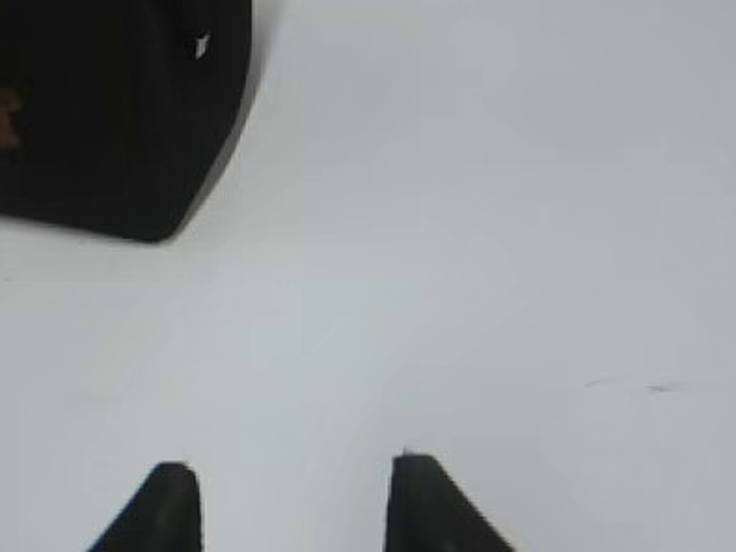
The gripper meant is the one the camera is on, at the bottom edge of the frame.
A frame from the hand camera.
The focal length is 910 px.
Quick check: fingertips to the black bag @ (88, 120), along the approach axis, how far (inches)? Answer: ~12.1 in
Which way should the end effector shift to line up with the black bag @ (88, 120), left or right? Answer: left
